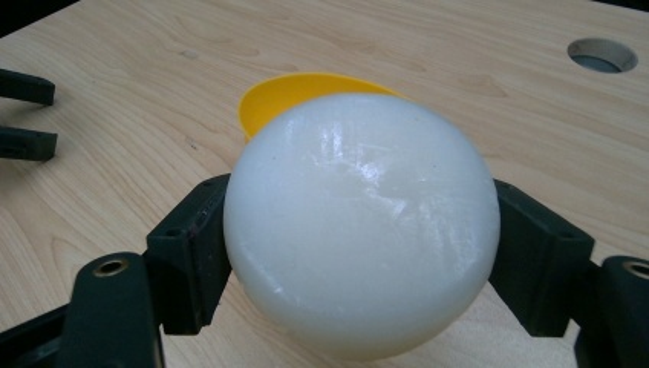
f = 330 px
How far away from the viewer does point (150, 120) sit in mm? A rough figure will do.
Looks like 279 millimeters.

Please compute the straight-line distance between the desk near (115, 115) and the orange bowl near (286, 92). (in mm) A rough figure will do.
About 176 millimeters, straight-line.

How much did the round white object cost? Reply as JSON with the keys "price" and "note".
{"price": null, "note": "The photo doesn't show what it cost, so I can't tell."}

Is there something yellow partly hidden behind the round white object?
Yes, there is.

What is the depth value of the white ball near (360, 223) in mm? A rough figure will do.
Somewhere near 70 millimeters.

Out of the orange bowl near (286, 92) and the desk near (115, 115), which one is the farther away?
That's the desk.

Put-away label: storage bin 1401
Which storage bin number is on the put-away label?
Bin 1401

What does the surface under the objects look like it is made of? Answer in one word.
Wood

